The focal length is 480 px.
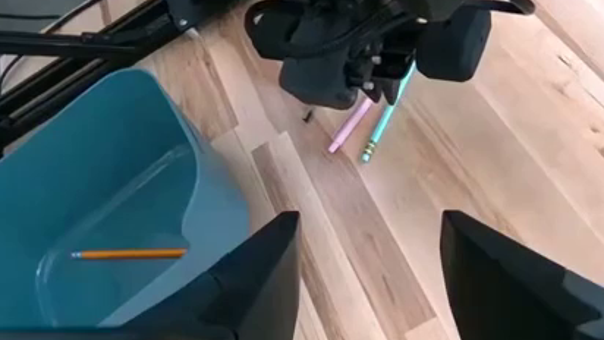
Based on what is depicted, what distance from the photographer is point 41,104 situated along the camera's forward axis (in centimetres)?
65.4

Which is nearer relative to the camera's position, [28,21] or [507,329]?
[507,329]

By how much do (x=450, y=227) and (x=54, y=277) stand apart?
53.7 cm

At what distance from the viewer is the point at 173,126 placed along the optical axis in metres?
0.514

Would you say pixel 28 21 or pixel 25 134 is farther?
pixel 28 21

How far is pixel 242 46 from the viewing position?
1.884 feet

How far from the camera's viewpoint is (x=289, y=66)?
32.7 centimetres

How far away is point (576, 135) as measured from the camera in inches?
15.12

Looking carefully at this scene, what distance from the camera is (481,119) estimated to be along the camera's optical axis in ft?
1.386

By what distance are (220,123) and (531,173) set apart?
32.5 cm

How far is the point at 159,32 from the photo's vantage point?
618 mm

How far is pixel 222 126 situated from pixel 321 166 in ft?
0.444

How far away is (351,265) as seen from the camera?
1.365 ft

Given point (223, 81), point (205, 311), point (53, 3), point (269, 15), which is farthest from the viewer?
point (53, 3)

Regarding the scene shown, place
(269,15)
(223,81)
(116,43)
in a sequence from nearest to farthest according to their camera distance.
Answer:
1. (269,15)
2. (223,81)
3. (116,43)

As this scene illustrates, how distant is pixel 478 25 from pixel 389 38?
6.3 centimetres

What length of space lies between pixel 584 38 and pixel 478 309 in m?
0.424

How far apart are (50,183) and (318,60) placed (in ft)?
1.101

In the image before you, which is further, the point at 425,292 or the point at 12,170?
the point at 12,170

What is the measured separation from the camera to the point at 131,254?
0.505m

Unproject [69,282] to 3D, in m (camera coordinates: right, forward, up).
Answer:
(-0.246, 0.525, -0.118)

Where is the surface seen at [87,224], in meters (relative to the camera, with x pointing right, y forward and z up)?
(-0.236, 0.544, -0.060)

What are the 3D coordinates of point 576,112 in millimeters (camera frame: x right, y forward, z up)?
(236, 391, 50)
